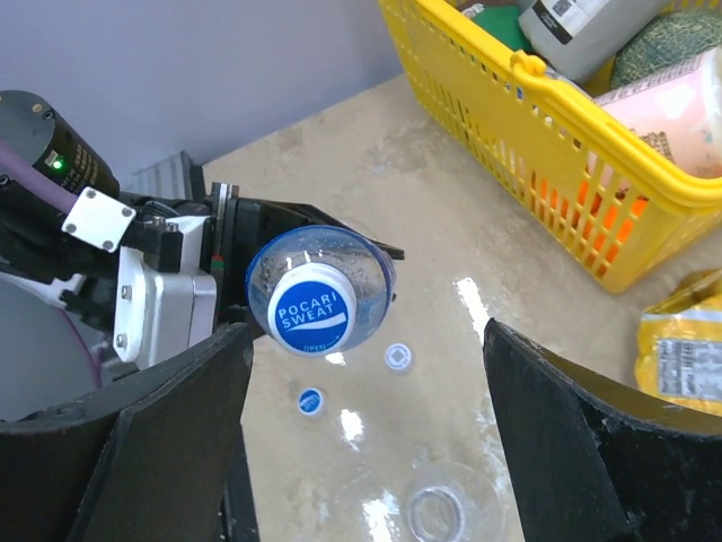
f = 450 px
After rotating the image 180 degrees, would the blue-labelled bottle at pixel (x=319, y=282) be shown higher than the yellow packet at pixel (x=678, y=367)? no
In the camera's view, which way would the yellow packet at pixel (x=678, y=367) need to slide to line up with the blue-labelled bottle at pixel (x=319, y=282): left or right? left
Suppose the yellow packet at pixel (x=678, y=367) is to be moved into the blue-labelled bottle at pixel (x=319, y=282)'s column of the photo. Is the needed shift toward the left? yes
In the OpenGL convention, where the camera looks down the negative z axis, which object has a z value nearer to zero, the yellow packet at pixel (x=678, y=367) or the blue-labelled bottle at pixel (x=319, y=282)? the blue-labelled bottle
